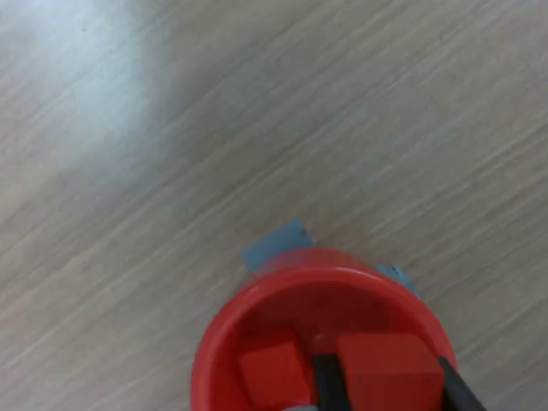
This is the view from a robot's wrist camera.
Taking depth into account, the spot at pixel <26, 187> and the spot at pixel <194, 252> are 8.6 centimeters apart.
The distance from the camera to the spot at pixel <74, 163> comes out to 25.4 centimeters.
The distance of the spot at pixel <430, 134> from the spot at pixel <74, 163> is about 17.1 centimeters.
Measured point to point, the spot at pixel <66, 170> and the spot at pixel <144, 64> are 6.3 centimeters apart.
The spot at pixel <525, 348> lies at roughly 26.2 centimeters from the camera.
From the viewpoint of this photo, the spot at pixel <430, 134> is 25.0 centimeters away.
